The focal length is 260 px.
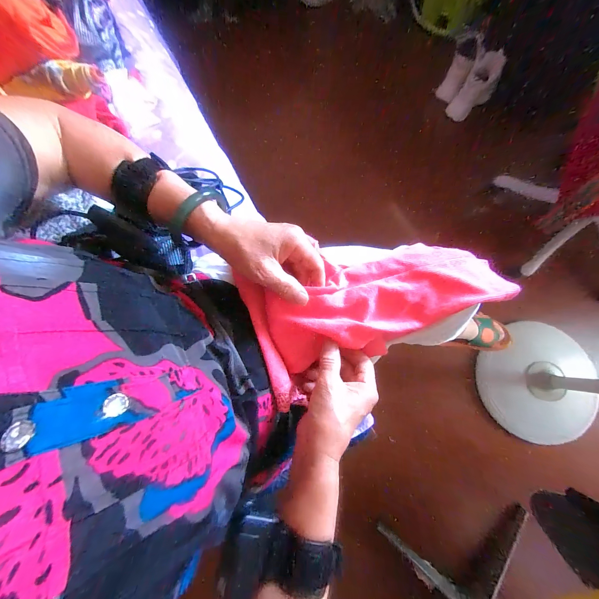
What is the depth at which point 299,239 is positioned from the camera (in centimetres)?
25.7

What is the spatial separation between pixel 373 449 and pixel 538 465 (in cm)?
51.5

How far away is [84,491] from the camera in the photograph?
4.91 inches

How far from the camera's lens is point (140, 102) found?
0.529 metres

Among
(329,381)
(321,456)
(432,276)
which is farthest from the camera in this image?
(432,276)

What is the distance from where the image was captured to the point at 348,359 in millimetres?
321

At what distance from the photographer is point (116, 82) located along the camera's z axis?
508 mm

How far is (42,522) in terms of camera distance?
110 mm

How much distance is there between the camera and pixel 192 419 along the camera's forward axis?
191mm

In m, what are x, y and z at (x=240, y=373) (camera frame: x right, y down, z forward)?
(-0.059, 0.075, 0.264)

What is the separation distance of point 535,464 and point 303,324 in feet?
3.446

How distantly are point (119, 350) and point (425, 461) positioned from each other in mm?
946

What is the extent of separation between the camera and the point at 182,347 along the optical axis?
21.7 cm

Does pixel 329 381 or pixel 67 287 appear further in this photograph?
pixel 329 381

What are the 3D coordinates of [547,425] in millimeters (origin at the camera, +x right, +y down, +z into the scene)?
(784, 400, 826)

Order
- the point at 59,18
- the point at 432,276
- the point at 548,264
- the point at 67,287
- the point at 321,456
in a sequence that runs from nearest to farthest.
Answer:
the point at 67,287
the point at 321,456
the point at 432,276
the point at 59,18
the point at 548,264

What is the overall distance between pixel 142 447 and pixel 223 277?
0.206 metres

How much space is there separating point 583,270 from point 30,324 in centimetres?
150.8

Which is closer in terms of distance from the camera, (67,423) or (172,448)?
(67,423)

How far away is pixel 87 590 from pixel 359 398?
21.7 cm

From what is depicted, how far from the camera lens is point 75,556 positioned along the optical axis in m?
0.116

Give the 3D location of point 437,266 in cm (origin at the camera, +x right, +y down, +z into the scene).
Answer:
(16.3, -3.9, 30.9)

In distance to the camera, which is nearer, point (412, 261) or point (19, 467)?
point (19, 467)
